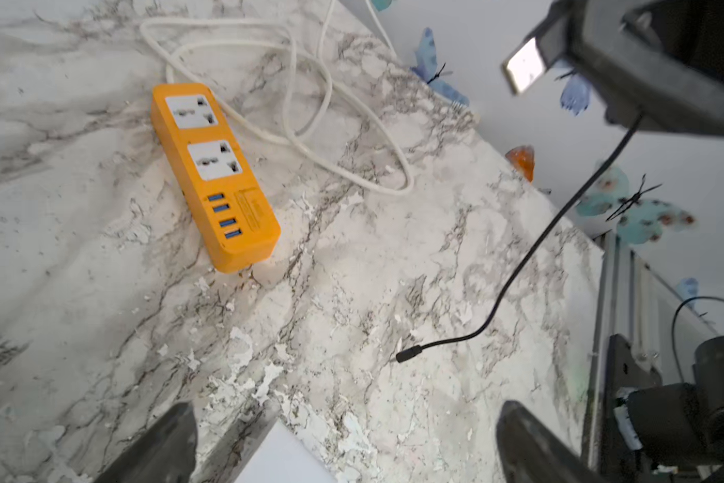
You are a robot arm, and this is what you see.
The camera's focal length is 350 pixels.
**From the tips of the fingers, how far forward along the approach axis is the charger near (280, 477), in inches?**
around 2.0in

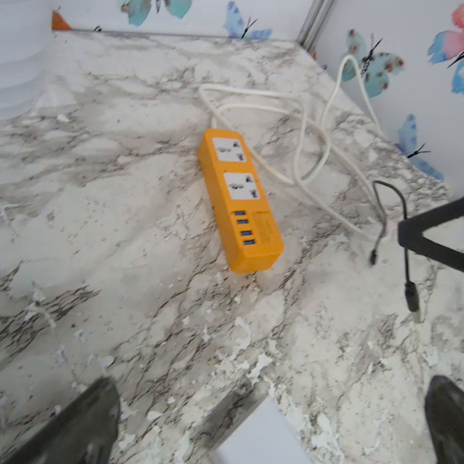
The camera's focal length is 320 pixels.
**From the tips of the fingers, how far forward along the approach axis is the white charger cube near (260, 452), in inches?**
around 2.3in

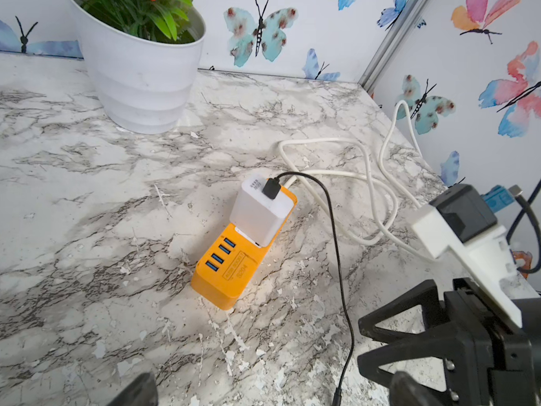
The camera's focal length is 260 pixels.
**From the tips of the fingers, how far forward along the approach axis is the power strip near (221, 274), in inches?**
around 5.6in

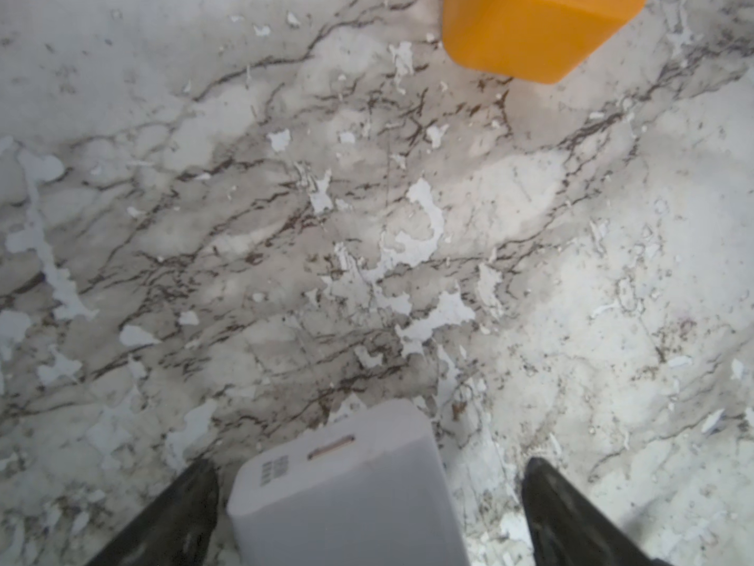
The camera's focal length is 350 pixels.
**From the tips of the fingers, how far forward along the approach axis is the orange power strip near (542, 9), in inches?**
around 2.0in

